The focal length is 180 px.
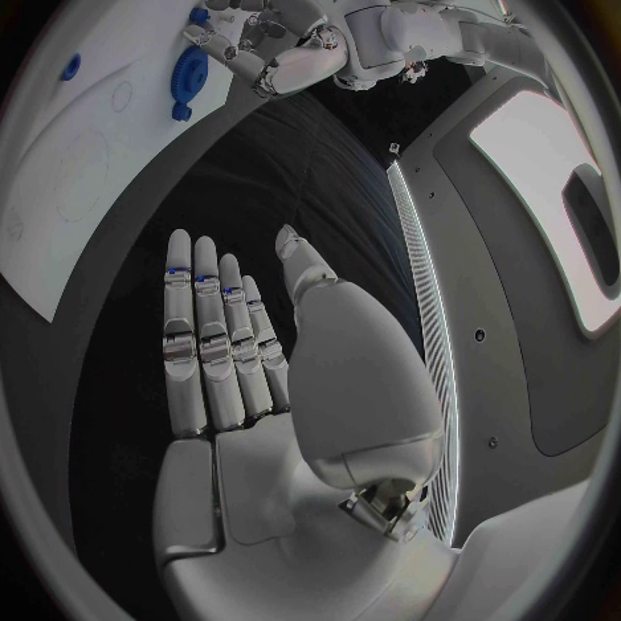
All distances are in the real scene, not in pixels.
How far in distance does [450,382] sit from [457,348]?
0.768ft

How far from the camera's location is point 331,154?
1335mm

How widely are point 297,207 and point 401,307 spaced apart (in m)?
1.098

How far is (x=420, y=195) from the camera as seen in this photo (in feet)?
6.151

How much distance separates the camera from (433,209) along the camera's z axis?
166.3 centimetres

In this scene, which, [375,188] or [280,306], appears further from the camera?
[375,188]

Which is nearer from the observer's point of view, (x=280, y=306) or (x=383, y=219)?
(x=280, y=306)

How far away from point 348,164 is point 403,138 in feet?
5.326

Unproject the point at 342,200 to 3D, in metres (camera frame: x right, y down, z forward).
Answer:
(0.237, -0.649, 1.199)

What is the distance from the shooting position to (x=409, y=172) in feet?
6.885

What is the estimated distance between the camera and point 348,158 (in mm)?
1569

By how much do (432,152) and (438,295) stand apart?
1.664 m

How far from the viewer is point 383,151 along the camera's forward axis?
2337mm

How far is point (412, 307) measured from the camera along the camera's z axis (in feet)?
5.240

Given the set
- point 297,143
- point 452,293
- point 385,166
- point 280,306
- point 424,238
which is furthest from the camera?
point 385,166

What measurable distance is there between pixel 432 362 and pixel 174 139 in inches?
74.59

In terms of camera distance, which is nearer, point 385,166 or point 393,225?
point 393,225

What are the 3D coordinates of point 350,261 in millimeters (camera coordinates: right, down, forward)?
(245, -241, 1058)

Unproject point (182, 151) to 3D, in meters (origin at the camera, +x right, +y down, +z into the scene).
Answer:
(-0.209, -0.208, 0.196)

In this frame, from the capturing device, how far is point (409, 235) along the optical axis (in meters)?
1.972

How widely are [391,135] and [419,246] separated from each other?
162.0 centimetres

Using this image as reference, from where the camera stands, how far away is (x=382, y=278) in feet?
4.215

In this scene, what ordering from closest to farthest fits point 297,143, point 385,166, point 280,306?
point 280,306, point 297,143, point 385,166
